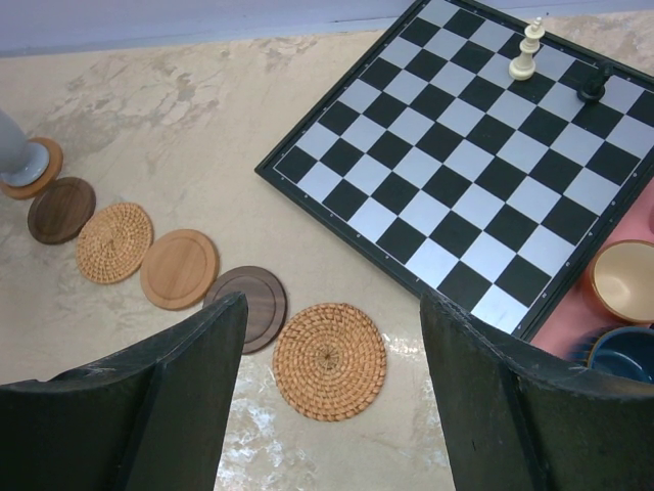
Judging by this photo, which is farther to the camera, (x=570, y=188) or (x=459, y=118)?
(x=459, y=118)

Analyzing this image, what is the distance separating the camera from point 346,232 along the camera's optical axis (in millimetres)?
394

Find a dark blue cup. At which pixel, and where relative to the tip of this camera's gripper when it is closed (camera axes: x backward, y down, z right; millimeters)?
(623, 353), offset (-172, 64, 235)

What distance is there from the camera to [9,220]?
506 mm

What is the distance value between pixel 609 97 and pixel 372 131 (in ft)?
0.765

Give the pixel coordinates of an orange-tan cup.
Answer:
[623,281]

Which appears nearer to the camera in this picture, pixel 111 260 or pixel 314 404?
pixel 314 404

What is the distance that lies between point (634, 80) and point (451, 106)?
17.6 centimetres

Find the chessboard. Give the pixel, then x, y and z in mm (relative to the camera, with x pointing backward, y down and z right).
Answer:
(460, 174), at (-391, -75, 122)

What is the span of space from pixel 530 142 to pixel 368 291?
214 millimetres

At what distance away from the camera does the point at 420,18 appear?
46.5 cm

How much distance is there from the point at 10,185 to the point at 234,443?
17.27 inches

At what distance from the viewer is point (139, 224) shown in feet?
1.511

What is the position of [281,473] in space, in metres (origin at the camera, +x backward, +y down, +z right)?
(-0.353, 0.196, -0.047)

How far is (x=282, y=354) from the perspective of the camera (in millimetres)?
382

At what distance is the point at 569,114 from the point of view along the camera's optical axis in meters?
0.391

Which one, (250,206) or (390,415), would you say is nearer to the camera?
(390,415)

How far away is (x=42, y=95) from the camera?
1.874 ft

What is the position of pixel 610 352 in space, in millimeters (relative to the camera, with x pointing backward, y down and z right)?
(-327, 83, 227)

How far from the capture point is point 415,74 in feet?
1.444
